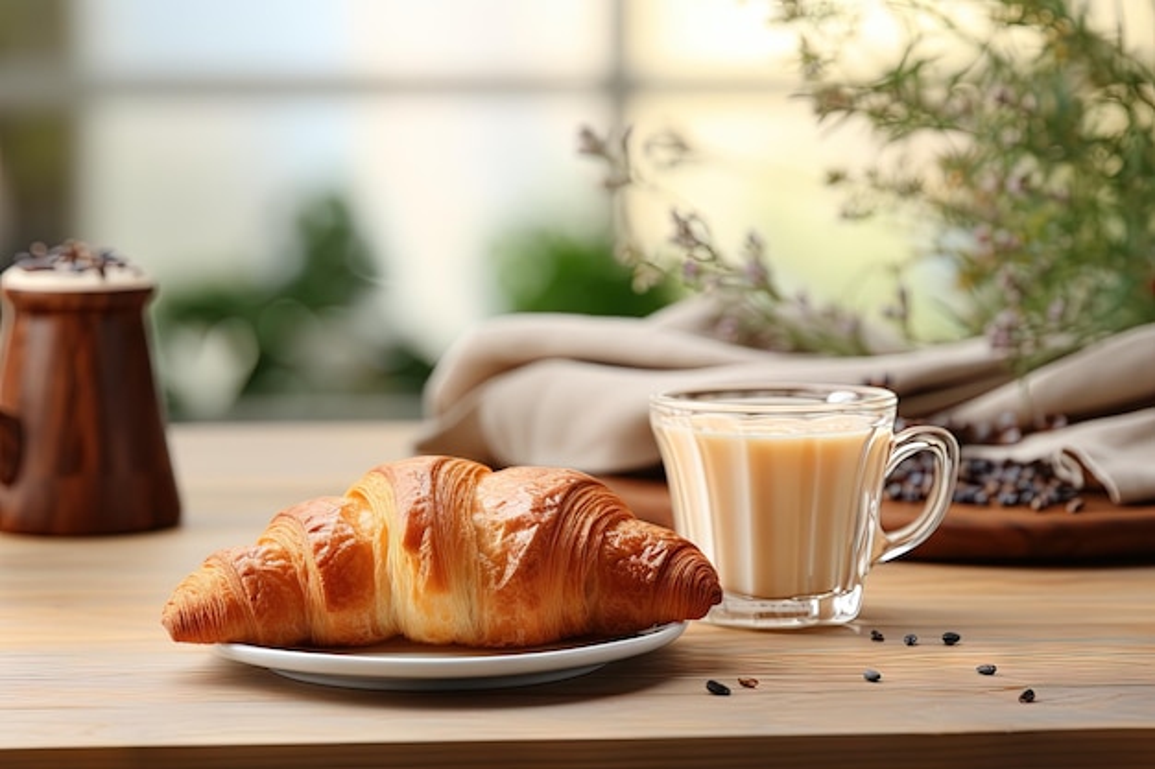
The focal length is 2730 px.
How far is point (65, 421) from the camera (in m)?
1.031
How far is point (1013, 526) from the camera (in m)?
0.977
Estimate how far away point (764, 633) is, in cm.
87.1
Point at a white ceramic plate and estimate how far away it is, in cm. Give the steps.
Pixel: (449, 662)
Edge pixels: (224, 655), (681, 633)
Size in pixels = √((681 - 224)² + (655 - 633)²) = 458 px
True size ≈ 13.2 cm
Distance = focal length × true size / size in pixels = 2730 × 13.2 / 458 = 78.7 cm
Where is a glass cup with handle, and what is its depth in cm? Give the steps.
Pixel: (794, 491)
Edge pixels: (665, 465), (941, 520)
Size in pixels = √((941 - 665)² + (520 - 465)²) = 281 px
True size ≈ 9.1 cm
Distance = focal length × true size / size in pixels = 2730 × 9.1 / 281 = 88.4 cm
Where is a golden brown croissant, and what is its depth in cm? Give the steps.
Pixel: (445, 563)
Edge pixels: (179, 585), (700, 552)
Size in pixels = √((700 - 179)² + (585 - 552)²) = 522 px
True size ≈ 15.6 cm
Distance = focal length × true size / size in pixels = 2730 × 15.6 / 522 = 81.6 cm
